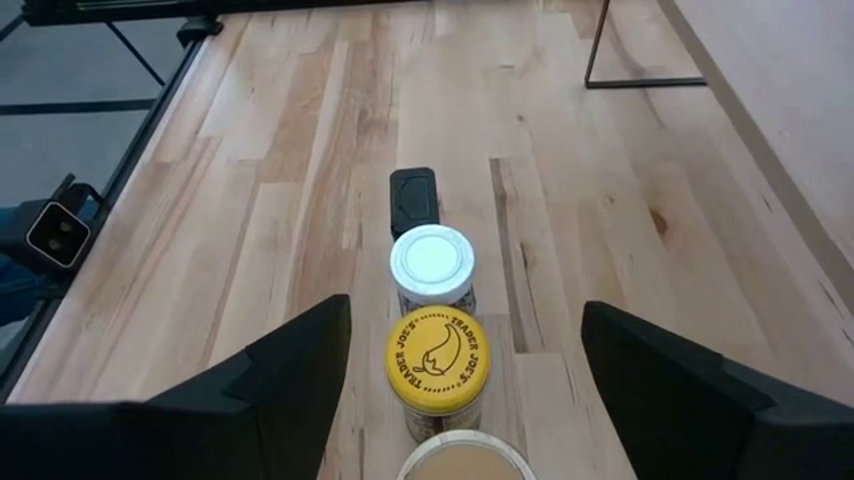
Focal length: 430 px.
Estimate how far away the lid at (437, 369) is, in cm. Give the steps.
True size ≈ 4.9 cm
Endpoints: (437, 306), (437, 414)
Apparent size = 414 - 306 = 108 px
Distance = focal length × true size / apparent size = 430 × 4.9 / 108 = 19.5 cm
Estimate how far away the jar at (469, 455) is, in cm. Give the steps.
True size ≈ 4.3 cm
Endpoints: (411, 455), (521, 455)
Apparent size = 521 - 411 = 110 px
Distance = focal length × true size / apparent size = 430 × 4.3 / 110 = 16.8 cm
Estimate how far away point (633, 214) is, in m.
0.37
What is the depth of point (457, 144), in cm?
43.4
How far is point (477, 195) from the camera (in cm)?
39.4
